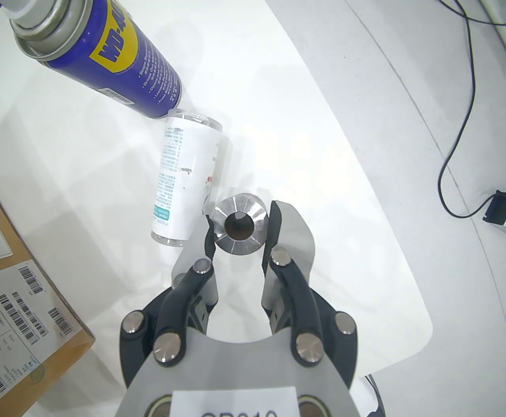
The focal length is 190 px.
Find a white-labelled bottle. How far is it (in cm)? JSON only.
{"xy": [184, 173], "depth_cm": 12.4}
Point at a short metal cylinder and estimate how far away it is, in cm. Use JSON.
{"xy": [236, 216], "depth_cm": 11.5}
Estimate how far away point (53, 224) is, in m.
0.188
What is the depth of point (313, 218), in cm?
16.4
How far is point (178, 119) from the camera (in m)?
0.117
